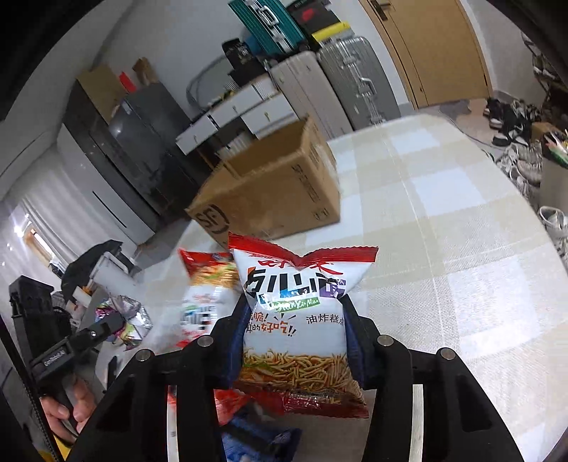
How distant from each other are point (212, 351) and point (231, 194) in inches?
9.23

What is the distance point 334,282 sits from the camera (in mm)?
119

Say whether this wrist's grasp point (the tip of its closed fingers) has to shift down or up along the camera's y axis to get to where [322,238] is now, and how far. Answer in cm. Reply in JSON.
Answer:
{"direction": "up", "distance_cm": 4.6}

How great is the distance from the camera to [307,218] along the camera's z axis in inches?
10.87

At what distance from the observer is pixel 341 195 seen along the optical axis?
1.018 feet

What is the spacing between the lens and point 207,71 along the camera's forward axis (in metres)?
1.643

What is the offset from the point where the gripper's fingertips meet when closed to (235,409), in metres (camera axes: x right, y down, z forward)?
(-0.052, 0.104, 0.017)

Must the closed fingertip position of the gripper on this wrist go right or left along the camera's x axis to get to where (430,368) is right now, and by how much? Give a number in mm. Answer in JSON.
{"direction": "right", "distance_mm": 51}

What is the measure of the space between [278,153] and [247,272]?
0.346 metres

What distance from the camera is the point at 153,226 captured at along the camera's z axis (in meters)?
2.995

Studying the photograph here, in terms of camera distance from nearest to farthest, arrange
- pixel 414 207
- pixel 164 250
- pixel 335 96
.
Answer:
pixel 414 207
pixel 335 96
pixel 164 250

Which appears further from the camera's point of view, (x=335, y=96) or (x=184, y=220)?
(x=184, y=220)

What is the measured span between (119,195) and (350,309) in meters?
3.761

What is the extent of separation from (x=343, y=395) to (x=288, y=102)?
6.034 feet

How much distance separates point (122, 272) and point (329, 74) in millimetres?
1877

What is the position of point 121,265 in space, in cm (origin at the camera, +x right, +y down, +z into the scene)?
(-99.1, 10.9, 97.2)

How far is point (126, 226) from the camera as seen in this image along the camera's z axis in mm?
2974

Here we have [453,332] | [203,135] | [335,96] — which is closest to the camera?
[453,332]

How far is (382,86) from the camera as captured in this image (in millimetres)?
1202

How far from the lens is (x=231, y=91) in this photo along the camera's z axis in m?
1.521

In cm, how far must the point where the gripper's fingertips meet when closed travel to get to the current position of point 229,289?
9.8

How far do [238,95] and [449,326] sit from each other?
1.954 m

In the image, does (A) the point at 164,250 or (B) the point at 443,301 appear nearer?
(B) the point at 443,301

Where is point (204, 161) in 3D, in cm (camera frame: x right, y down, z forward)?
(-96.0, -91.9, 210.3)

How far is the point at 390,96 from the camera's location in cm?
124.6

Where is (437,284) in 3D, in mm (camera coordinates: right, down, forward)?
(122, 32, 156)

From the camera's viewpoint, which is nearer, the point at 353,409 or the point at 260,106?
the point at 353,409
